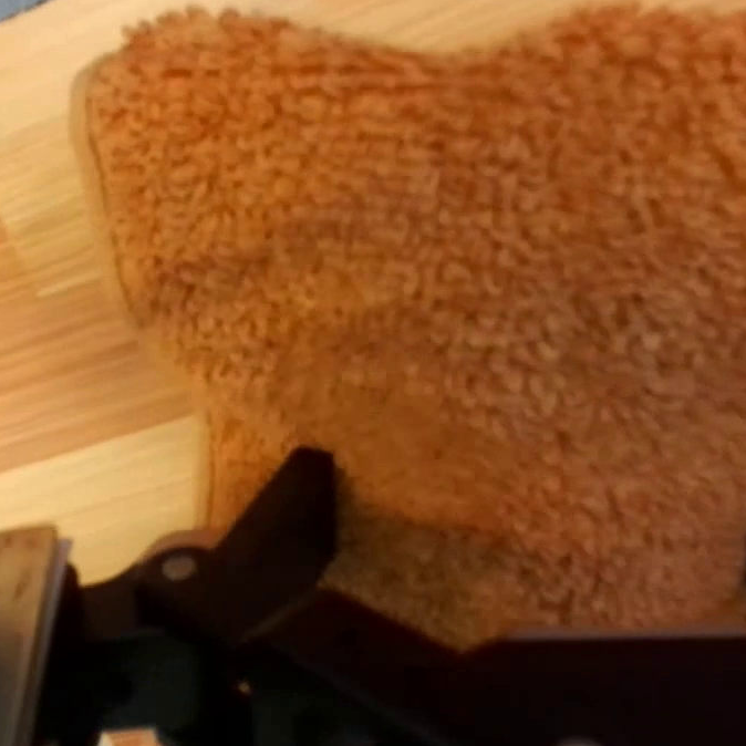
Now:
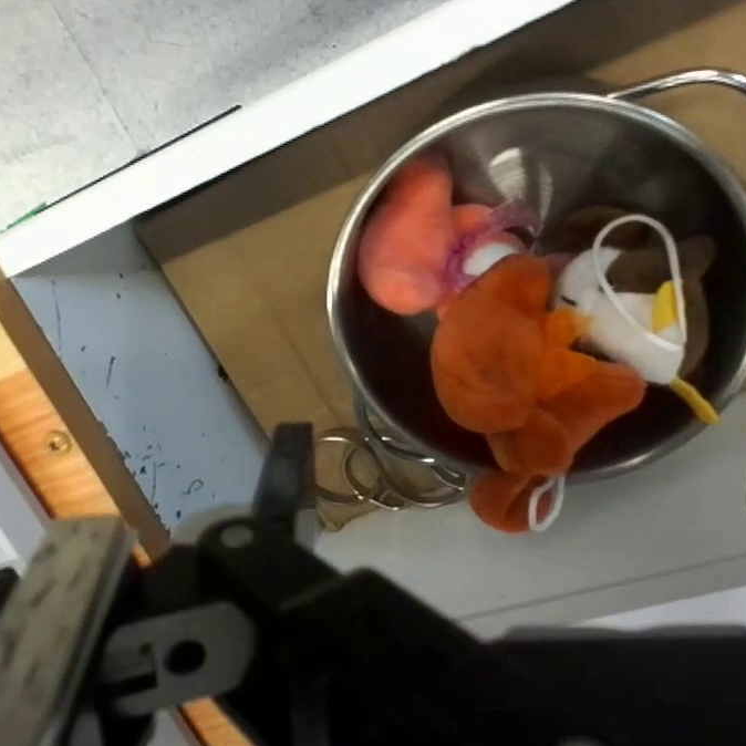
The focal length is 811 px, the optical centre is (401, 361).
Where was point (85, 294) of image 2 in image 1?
out of view
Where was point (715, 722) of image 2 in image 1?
on the gripper
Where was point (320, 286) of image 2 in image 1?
out of view
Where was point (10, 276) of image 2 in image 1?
out of view
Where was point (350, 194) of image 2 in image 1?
out of view
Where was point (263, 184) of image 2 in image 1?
out of view
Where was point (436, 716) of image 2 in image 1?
on the gripper
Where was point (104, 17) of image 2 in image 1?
out of view
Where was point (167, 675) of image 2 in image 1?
on the gripper
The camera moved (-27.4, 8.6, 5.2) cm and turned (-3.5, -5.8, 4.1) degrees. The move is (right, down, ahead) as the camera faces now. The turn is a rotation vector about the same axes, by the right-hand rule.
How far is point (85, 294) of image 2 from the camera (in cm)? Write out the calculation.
Same point in image 1: out of view, so can't triangulate
Depth by eye ≈ 26.2 cm
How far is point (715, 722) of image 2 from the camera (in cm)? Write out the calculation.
Same point in image 1: it moves with the camera, so can't triangulate
Depth by eye ≈ 7.6 cm
